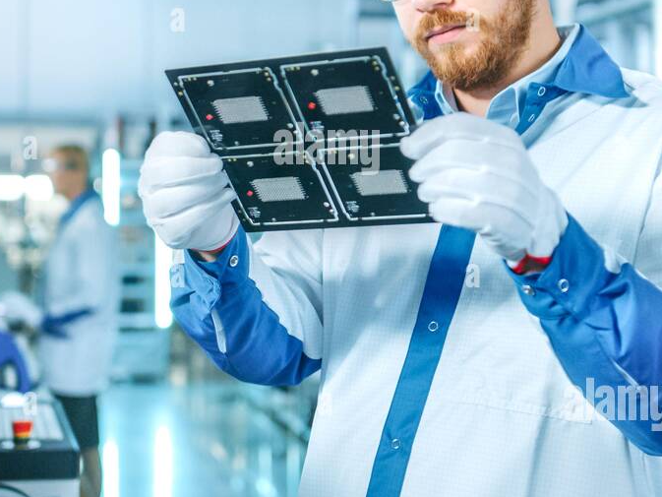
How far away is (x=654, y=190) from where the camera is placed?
1.17m

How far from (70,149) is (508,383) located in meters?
3.72

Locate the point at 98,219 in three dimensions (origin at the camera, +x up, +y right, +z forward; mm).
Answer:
(125, -1012, 4319)

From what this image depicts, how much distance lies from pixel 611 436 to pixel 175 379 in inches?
304

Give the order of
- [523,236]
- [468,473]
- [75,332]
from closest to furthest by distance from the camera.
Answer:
[523,236] → [468,473] → [75,332]

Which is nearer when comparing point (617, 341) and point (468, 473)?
point (617, 341)

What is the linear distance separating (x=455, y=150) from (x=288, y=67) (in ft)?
0.70

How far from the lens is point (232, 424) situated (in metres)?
6.91

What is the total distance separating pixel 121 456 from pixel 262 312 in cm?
491

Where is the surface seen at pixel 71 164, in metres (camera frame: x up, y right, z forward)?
(0.39, -1.20, 4.57)

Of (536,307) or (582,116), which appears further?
(582,116)

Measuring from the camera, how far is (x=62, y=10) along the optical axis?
27.8 ft

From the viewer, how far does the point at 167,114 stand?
7501 millimetres

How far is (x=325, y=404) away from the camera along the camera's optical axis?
4.44ft

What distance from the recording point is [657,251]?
115cm

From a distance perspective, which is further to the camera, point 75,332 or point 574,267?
point 75,332

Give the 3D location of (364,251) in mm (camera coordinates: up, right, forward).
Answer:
(-4, 46, 1362)

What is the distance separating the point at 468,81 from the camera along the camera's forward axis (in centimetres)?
125

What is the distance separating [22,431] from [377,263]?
1012mm

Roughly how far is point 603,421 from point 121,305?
25.2ft

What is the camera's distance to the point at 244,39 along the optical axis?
8.86 meters

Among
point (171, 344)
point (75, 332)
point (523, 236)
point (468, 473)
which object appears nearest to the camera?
point (523, 236)

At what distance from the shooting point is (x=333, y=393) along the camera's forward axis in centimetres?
134
